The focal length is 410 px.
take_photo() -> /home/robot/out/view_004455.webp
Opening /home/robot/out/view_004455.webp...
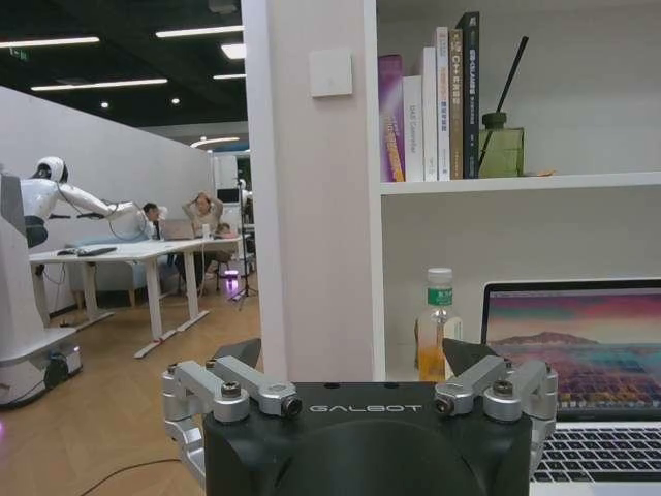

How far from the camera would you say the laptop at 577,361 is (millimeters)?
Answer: I'd estimate 526 millimeters.
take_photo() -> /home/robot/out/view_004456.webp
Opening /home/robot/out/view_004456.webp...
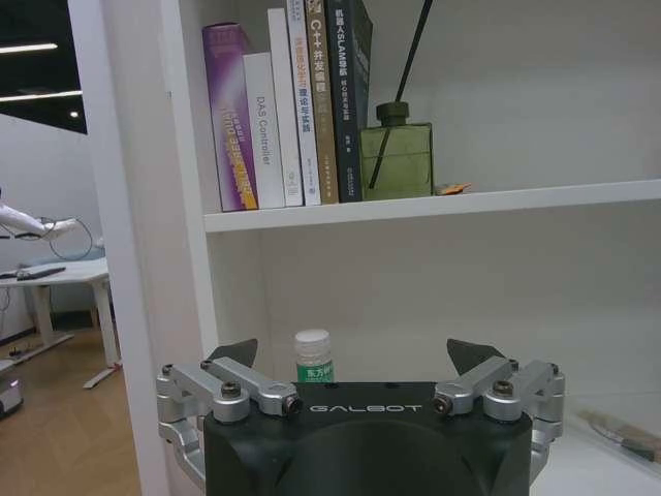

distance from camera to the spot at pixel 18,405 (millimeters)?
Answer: Its depth is about 2361 millimeters.
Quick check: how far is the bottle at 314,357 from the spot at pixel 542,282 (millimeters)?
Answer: Roughly 411 millimeters.
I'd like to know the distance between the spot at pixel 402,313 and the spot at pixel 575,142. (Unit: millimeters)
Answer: Roughly 372 millimeters in a straight line.
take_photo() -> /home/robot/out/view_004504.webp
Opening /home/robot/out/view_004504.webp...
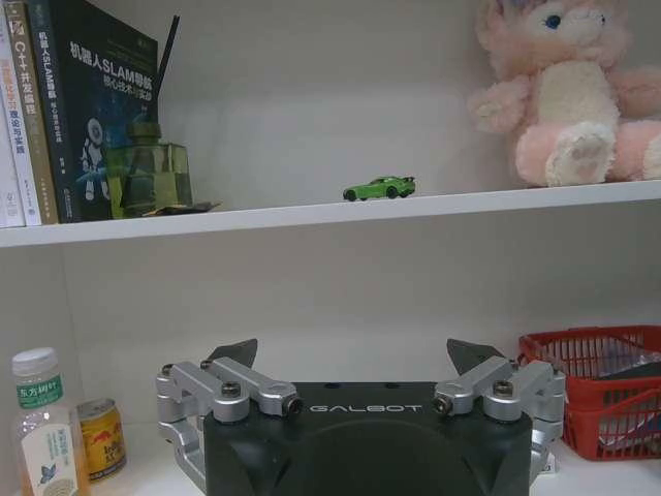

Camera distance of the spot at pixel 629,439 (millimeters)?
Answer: Estimated at 495 millimeters.
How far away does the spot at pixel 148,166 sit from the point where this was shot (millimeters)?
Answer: 507 millimeters or so.
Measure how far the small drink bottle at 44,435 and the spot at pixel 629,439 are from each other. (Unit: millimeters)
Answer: Approximately 685 millimeters.
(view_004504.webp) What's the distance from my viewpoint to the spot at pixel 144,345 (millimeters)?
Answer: Estimated at 668 millimeters.
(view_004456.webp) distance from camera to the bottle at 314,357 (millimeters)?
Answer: I'd estimate 445 millimeters.
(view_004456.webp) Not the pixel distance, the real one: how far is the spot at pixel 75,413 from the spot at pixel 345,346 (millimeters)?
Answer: Best guess: 2278 millimeters.
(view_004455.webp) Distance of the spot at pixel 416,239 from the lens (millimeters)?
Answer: Estimated at 866 millimeters.
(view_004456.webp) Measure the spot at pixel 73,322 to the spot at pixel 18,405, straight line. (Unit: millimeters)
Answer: Straight line: 1700 millimeters.
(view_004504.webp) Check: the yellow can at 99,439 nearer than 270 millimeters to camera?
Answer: no
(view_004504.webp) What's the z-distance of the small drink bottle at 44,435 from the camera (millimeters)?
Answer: 442 millimeters or so.
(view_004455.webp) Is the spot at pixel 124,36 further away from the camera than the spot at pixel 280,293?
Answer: yes
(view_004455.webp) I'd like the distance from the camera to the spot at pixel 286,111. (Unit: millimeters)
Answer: The spot at pixel 286,111 sits about 859 millimeters away.
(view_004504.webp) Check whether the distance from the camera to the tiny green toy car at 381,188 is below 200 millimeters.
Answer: no
